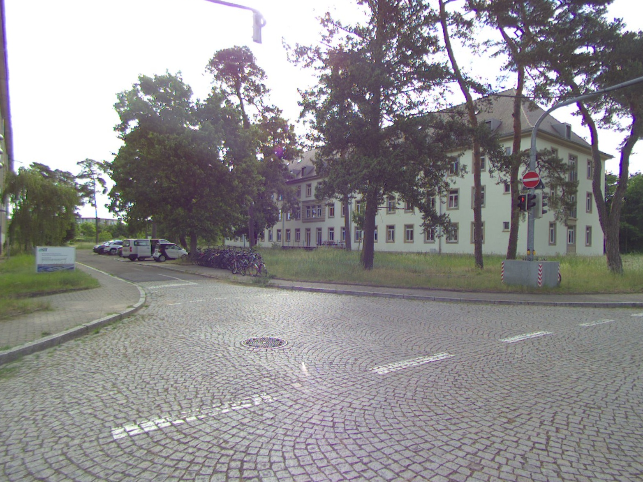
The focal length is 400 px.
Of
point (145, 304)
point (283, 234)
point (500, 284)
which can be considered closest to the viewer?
point (145, 304)

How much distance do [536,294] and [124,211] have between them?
51827 mm

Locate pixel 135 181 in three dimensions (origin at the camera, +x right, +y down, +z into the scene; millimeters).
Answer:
(-12061, -3734, 25599)

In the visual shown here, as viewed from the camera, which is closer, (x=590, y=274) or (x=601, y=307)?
(x=601, y=307)

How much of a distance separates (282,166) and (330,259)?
4504cm

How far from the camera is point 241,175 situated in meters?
27.2

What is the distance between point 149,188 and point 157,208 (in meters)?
4.34

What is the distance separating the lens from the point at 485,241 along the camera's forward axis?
41.6 m

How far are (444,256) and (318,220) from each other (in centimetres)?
3215

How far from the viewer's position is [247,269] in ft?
63.9

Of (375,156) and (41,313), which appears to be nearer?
(41,313)

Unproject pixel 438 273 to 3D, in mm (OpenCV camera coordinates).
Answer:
(5251, 1399, 18664)

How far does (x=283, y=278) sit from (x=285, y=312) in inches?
310

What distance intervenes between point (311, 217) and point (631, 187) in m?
62.6

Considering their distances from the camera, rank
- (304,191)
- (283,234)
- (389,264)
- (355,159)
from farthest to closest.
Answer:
(283,234) > (304,191) > (389,264) > (355,159)

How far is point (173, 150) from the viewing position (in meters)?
24.7

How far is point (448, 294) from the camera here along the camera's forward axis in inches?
505

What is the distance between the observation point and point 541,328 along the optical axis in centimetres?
761

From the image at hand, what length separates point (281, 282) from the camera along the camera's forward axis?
1515cm

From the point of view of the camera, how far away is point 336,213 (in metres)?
59.8

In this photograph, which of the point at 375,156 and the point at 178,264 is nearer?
the point at 375,156

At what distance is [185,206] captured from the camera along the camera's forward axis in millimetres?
28234

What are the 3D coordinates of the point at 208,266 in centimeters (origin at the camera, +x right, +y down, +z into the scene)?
(-672, 144, 2362)
